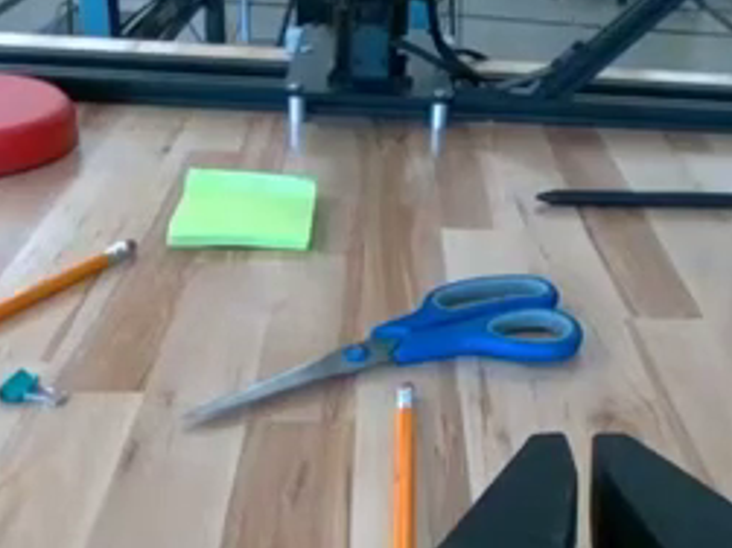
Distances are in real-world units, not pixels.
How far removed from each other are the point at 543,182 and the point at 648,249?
0.110 metres

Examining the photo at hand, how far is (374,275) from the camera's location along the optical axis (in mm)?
509

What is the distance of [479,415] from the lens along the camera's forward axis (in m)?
0.396

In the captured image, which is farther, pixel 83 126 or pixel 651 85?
pixel 651 85

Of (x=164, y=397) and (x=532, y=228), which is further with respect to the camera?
(x=532, y=228)

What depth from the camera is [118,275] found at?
503mm

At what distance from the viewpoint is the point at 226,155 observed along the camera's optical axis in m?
0.659

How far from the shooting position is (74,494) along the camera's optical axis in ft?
1.154

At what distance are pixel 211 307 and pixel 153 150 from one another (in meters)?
0.226

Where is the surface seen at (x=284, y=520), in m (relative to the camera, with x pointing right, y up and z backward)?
(-0.028, -0.088, -0.339)

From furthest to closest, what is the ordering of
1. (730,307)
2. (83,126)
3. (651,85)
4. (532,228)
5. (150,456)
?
(651,85) → (83,126) → (532,228) → (730,307) → (150,456)

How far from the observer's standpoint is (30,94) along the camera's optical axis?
0.671 meters

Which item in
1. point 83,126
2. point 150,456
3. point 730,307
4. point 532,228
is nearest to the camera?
point 150,456

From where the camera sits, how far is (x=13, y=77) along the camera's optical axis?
0.699 metres

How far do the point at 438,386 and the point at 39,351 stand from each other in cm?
17.5

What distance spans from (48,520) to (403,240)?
267 mm

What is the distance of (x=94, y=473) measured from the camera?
0.362m

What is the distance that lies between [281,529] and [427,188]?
33.0 cm

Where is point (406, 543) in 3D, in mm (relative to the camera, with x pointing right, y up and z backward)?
(15, -94, -326)

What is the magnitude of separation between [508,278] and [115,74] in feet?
1.357

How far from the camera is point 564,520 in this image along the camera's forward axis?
0.079m

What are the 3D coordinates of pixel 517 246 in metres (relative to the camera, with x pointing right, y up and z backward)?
(0.089, 0.016, -0.543)

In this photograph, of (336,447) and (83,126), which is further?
(83,126)
